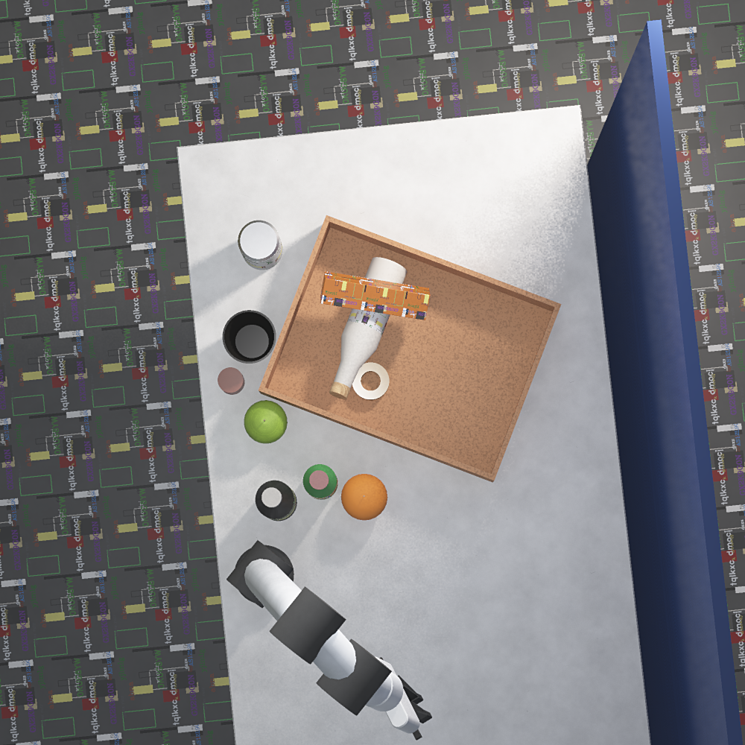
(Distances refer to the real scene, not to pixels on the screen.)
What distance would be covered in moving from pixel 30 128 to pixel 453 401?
1336 millimetres

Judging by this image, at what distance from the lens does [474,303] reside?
448.9cm

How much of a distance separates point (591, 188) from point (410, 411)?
89.5 centimetres

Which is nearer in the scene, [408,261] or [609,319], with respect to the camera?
[408,261]

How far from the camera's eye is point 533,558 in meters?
4.457

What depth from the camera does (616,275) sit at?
4860mm

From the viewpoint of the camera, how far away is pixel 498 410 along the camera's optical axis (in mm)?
4474

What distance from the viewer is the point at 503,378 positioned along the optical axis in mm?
4478

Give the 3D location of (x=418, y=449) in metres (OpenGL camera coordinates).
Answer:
(0.072, -0.122, -4.399)

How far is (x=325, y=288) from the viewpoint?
14.381 feet

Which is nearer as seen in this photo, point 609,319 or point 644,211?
point 644,211

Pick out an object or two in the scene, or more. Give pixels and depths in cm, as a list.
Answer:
- bottle (363, 330): 440.5 cm
- cylinder (231, 381): 444.0 cm

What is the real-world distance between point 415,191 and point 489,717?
0.854 metres

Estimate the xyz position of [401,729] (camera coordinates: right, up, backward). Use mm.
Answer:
(42, -505, -3932)

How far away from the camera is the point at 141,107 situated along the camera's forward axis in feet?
17.766

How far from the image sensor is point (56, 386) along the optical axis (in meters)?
5.374

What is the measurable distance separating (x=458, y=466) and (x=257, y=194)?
0.556m
